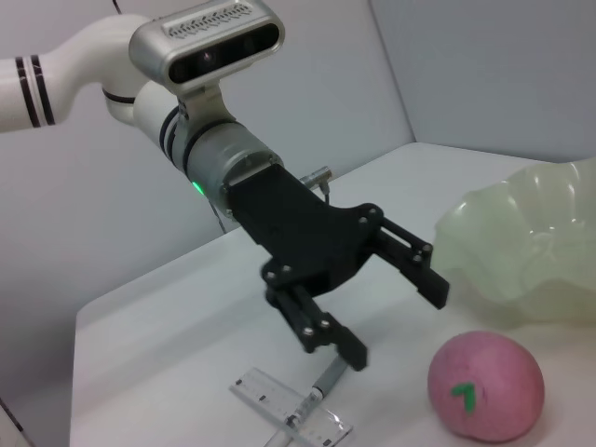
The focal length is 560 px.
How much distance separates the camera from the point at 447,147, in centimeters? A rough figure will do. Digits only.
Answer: 87
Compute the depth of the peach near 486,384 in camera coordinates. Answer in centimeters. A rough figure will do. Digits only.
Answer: 32
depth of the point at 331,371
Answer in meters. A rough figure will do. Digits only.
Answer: 0.45
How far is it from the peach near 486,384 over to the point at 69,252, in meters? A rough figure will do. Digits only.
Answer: 0.69
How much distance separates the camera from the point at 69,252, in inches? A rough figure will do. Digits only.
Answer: 33
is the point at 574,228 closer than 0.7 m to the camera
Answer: yep
